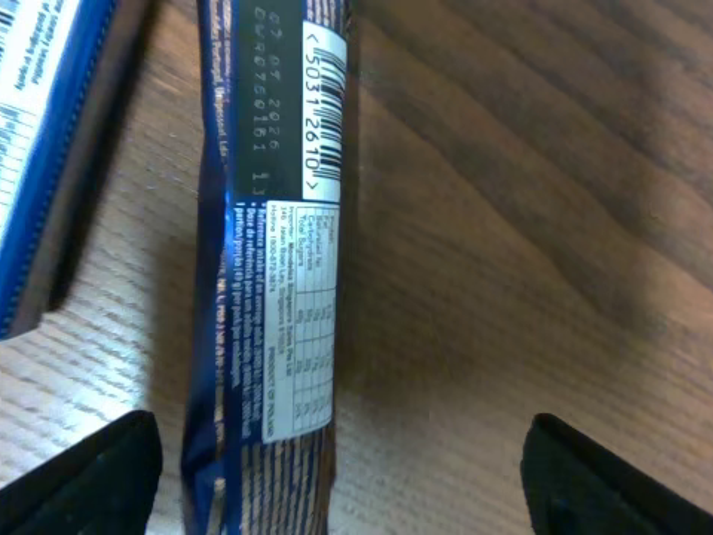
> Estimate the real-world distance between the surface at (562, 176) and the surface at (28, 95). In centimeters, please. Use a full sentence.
The surface at (562, 176) and the surface at (28, 95) are 10.9 cm apart.
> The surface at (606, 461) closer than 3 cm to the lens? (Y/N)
N
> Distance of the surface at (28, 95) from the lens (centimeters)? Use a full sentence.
In this image, the depth of the surface at (28, 95) is roughly 7.7 cm.
